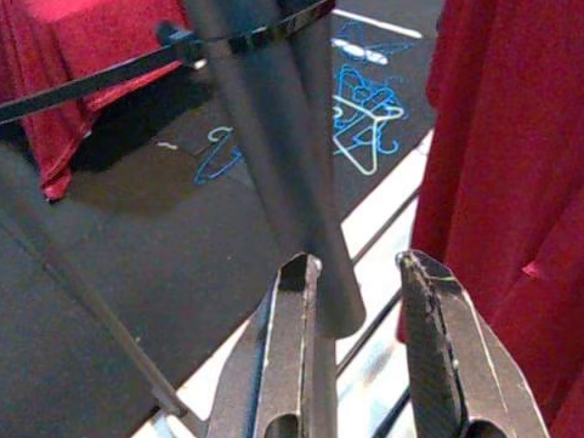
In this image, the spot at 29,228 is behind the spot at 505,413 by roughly 400 millimeters.
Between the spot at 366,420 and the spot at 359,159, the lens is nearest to the spot at 366,420.
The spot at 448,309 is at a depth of 83 millimeters.
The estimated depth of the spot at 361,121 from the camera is 1383 millimeters.
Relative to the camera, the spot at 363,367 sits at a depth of 910 millimeters.
